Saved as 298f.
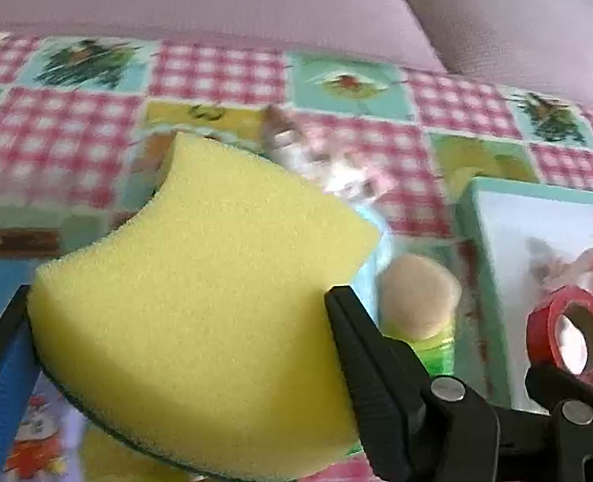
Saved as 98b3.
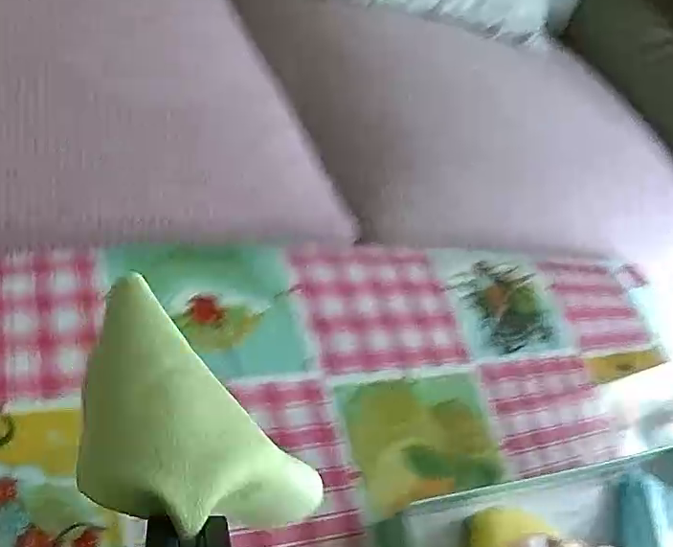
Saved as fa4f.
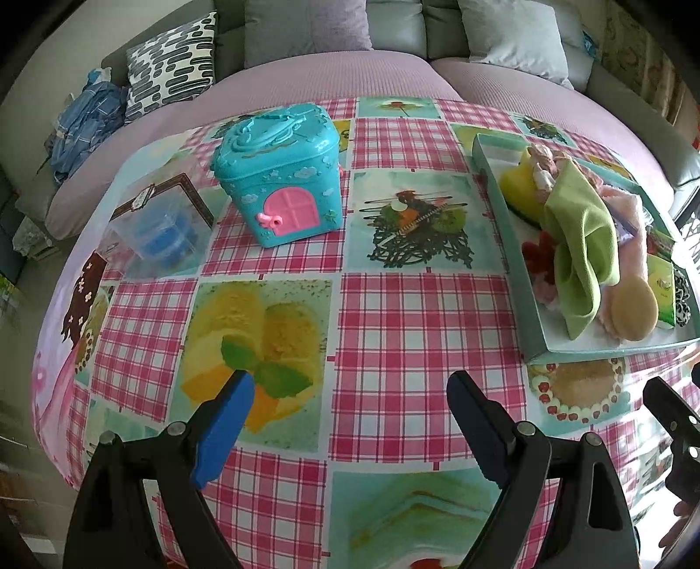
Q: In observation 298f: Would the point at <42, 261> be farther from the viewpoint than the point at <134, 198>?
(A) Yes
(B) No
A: (B) No
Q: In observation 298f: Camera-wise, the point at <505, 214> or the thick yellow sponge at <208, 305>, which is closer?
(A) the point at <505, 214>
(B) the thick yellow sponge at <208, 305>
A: (B) the thick yellow sponge at <208, 305>
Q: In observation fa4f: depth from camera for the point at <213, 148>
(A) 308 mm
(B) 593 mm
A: (A) 308 mm
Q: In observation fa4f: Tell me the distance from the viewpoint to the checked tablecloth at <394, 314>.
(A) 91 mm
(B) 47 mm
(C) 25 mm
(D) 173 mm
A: (D) 173 mm
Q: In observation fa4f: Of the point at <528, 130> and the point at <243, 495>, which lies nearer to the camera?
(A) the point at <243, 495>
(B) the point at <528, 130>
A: (A) the point at <243, 495>
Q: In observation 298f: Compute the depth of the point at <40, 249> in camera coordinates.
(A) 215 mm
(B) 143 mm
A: (A) 215 mm
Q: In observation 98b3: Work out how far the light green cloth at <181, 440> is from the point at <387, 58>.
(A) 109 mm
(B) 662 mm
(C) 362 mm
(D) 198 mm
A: (B) 662 mm
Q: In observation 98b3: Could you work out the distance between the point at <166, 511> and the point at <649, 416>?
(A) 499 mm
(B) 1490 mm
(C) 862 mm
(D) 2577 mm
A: (A) 499 mm
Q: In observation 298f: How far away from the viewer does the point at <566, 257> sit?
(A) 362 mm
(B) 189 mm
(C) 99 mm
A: (A) 362 mm
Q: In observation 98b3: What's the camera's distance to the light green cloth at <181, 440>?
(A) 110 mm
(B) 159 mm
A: (A) 110 mm
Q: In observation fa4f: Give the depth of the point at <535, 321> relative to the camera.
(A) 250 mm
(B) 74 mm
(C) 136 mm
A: (C) 136 mm
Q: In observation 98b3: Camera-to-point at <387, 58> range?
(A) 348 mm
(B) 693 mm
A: (B) 693 mm
